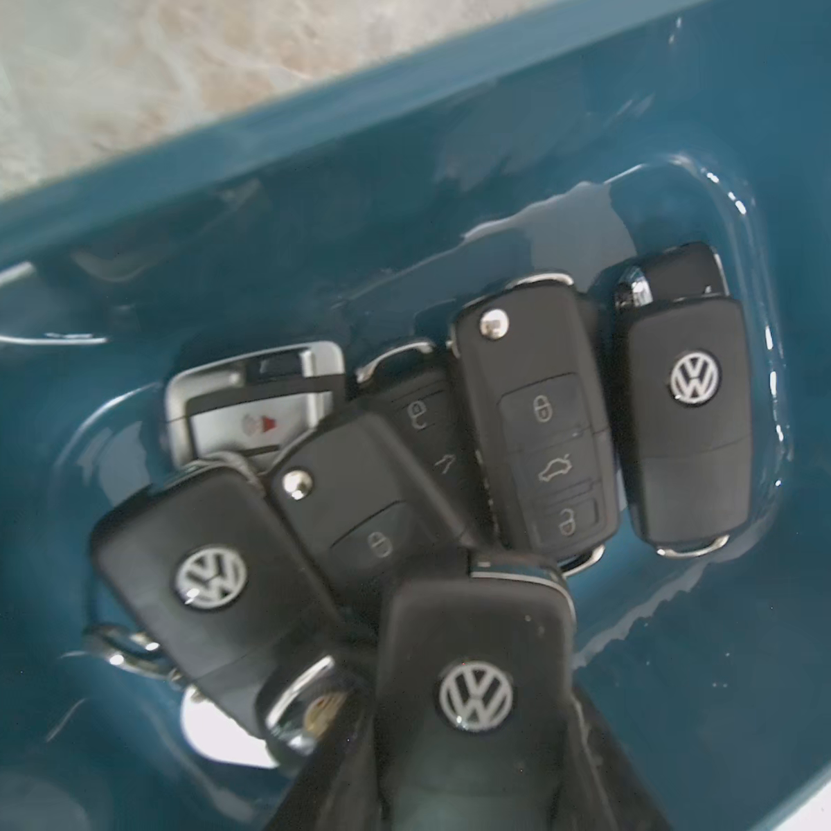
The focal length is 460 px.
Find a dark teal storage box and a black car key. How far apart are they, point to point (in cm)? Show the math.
Dark teal storage box: pixel (825, 136), depth ≈ 11.8 cm
Black car key: pixel (686, 431), depth ≈ 11.2 cm
Offset across the image ≈ 8.0 cm
Depth offset = 11.8 − 11.2 = 0.6 cm
Straight-line distance = √(offset across the image² + depth offset²) = √(8.0² + 0.6²) = 8.0 cm
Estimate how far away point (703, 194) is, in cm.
13.4
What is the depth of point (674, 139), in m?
0.127
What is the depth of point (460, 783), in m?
0.072
